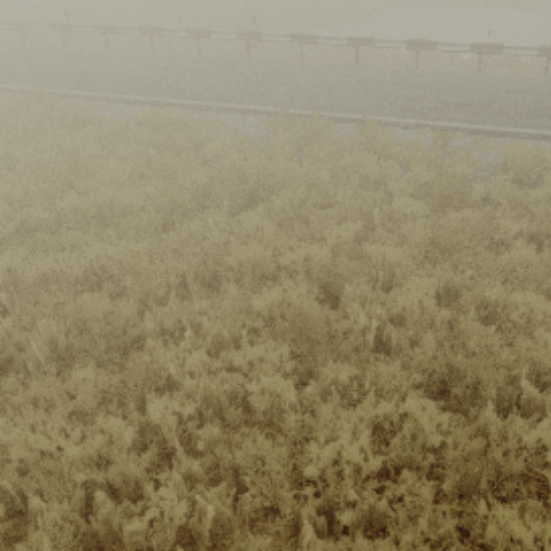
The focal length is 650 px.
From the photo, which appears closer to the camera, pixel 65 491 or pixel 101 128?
pixel 65 491

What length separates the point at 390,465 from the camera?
497 centimetres

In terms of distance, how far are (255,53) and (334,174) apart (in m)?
15.6

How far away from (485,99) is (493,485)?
13.4 metres

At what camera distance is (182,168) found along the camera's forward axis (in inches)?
438

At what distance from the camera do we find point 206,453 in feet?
17.4

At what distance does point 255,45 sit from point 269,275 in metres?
18.0

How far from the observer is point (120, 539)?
4.50m

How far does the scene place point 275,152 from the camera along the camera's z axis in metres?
12.4

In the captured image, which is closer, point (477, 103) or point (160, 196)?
point (160, 196)

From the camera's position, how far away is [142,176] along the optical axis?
1246 cm

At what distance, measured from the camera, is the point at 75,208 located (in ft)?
35.7

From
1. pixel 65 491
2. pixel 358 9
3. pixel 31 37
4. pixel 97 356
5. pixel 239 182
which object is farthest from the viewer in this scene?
pixel 358 9

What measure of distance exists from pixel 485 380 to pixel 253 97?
43.5 feet

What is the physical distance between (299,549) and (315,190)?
6553mm

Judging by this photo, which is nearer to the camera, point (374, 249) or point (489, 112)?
point (374, 249)

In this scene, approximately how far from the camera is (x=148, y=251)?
28.6 ft

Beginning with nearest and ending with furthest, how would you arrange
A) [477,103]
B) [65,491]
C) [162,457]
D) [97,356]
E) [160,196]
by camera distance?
[65,491]
[162,457]
[97,356]
[160,196]
[477,103]

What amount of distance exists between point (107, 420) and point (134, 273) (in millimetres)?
3079

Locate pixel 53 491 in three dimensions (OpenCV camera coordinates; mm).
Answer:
(-1606, 1588, 4630)
